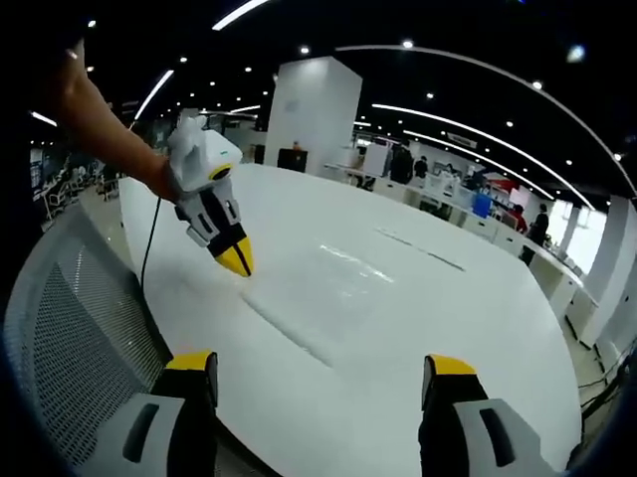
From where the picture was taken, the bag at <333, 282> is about 34.6 cm away.
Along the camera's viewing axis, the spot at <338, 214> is 69.6 cm out.
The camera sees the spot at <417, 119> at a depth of 385.8 cm.
